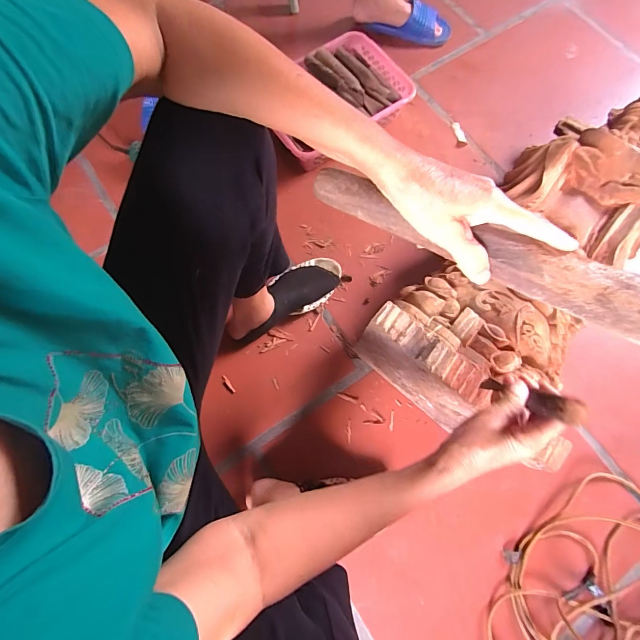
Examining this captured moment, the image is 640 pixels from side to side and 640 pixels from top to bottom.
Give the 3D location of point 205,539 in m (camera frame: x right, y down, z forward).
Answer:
(-0.104, 0.198, 0.332)

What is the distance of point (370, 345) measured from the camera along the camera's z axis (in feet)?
1.92

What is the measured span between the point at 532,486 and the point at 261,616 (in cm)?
52.0

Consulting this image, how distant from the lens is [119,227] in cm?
38.2

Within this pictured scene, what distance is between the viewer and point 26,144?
19.7cm

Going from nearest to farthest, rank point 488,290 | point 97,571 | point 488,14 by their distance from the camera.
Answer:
point 97,571
point 488,290
point 488,14

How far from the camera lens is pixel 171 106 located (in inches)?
12.18

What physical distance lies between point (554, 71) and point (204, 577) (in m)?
1.22

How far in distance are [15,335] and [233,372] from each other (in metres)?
0.49

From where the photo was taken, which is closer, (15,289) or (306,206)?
(15,289)

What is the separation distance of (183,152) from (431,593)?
72.6 cm

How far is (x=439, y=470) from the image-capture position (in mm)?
365

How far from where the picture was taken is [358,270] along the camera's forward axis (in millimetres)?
750

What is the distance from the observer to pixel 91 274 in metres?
0.23

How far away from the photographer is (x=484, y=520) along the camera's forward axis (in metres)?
0.63

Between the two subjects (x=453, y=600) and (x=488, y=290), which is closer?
(x=488, y=290)

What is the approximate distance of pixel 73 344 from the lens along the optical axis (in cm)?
24.7

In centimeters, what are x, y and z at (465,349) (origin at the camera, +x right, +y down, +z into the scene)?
(19.8, 4.0, 50.3)

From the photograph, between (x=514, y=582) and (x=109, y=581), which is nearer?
(x=109, y=581)

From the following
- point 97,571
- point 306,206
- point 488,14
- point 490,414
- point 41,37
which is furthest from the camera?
point 488,14

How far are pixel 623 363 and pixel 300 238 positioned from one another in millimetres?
671

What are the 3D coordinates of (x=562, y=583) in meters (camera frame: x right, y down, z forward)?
(0.387, 0.419, 0.605)

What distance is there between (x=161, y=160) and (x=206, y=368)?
9.54 inches
